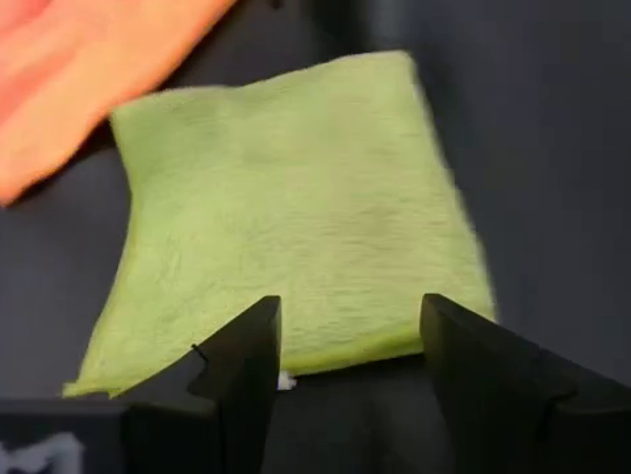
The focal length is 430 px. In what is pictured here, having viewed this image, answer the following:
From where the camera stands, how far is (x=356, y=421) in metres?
0.15

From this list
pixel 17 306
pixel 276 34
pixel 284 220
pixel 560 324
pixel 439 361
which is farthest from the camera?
pixel 276 34

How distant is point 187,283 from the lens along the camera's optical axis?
0.18 metres

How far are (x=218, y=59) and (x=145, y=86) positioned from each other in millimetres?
53

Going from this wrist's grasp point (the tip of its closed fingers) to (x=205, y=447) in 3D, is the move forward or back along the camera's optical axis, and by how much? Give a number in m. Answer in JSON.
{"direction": "back", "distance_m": 0.058}

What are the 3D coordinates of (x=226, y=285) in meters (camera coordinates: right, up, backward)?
(-0.038, -0.020, -0.179)

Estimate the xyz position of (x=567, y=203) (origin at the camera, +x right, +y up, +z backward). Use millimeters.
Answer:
(100, 13, -168)

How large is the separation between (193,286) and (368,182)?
88mm

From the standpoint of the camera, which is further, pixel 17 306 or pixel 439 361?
pixel 17 306

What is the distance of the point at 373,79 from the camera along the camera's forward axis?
212 mm

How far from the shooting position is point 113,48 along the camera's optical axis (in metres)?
0.32

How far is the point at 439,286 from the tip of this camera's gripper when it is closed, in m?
0.05

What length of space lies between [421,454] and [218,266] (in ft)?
0.35

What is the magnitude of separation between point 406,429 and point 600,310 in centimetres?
7.8

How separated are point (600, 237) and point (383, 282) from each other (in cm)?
8.2

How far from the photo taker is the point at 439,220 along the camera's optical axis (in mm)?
166

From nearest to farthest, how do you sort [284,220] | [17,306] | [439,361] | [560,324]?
[439,361]
[560,324]
[284,220]
[17,306]

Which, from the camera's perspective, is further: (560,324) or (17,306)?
(17,306)

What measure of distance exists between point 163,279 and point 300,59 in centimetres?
16.2

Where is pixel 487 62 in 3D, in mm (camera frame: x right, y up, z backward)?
(88, 90, -219)

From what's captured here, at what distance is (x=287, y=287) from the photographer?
0.17m

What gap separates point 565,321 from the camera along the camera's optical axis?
5.75 inches

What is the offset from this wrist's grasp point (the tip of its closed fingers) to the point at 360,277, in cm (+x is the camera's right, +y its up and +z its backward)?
(0.8, 0.4, -5.2)

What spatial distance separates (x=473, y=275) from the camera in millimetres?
151

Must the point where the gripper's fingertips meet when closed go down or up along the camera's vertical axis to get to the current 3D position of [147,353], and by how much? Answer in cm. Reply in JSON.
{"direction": "down", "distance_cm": 2.8}

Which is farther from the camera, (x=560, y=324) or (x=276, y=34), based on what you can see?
(x=276, y=34)

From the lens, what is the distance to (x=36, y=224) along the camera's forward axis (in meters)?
0.26
